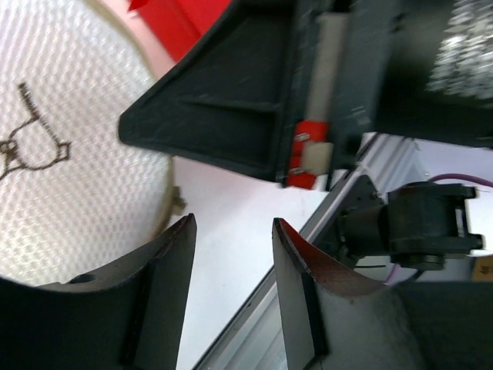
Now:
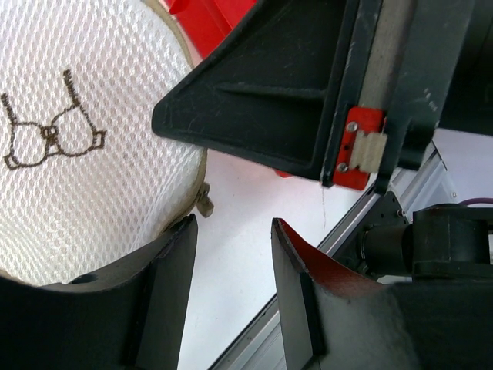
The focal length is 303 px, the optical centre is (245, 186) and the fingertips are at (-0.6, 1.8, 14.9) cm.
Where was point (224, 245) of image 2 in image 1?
[203, 240]
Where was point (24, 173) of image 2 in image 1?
out of view
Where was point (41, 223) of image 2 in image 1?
[7, 239]
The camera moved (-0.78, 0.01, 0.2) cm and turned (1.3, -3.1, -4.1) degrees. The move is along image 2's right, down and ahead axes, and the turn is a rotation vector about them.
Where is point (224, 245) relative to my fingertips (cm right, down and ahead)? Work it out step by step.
Same point in image 1: (203, 240)
Lens distortion: small
With the camera's turn undone = (203, 240) rotated by (-1.3, 3.1, 4.1) degrees = (215, 244)
Parallax in x = 215 - 224 = -9 px, too small to triangulate
Depth by eye ≈ 29.3 cm
Right of the camera = (x - centre x) * depth / focal length = (224 - 245) * 29.3 / 303 = -2.0 cm
Down from the camera = (y - centre y) * depth / focal length = (245 - 186) * 29.3 / 303 = 5.7 cm
From the fingertips = (right, down, depth) - fingertips = (-2.0, 5.7, 29.3) - (-0.6, 1.8, 14.9) = (-1.4, 3.9, 14.4) cm
If I closed now, would that point be between the fingertips? no
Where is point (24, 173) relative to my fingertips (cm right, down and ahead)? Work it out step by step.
Same point in image 1: out of view, so can't triangulate
Depth by eye ≈ 13.3 cm
Right of the camera ≈ -9.9 cm
Down from the camera ≈ -0.6 cm
From the fingertips = (right, down, depth) - fingertips = (-9.9, -0.6, 13.3) - (-0.6, 1.8, 14.9) = (-9.3, -2.4, -1.6) cm
If I closed now, would that point be between the fingertips? no
